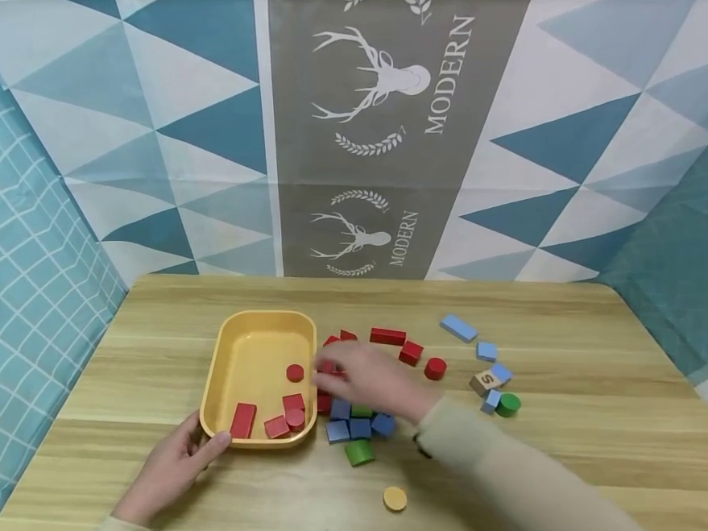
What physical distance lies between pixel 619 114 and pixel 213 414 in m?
0.74

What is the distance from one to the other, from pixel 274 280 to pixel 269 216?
0.18 metres

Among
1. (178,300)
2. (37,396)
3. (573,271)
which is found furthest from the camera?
(573,271)

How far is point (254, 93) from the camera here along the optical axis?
0.51 m

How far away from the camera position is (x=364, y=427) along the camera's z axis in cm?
54.9

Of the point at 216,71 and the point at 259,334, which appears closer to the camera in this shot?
the point at 216,71

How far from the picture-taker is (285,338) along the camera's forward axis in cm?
63.5

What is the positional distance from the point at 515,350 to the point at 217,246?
581mm

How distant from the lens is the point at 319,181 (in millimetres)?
622

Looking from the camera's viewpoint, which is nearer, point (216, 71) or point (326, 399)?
point (216, 71)

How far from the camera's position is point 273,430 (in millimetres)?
521

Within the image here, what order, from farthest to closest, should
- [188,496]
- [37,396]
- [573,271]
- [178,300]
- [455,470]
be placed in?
[573,271] > [178,300] > [37,396] > [188,496] > [455,470]

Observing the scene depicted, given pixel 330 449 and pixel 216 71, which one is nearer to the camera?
pixel 216 71

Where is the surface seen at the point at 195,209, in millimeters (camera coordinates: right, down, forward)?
(-288, -114, 651)

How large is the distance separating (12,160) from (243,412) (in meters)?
0.52

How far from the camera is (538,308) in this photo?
78.8cm

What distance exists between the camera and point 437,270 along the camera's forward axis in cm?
79.0

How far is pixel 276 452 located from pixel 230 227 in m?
0.43

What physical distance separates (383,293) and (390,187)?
248mm

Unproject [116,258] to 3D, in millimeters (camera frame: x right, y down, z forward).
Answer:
(-488, -18, 711)

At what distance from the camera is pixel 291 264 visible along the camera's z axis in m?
0.77

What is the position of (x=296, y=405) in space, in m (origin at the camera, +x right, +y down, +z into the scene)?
(-0.089, 0.239, 0.562)

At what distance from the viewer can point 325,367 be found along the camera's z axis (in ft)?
1.57
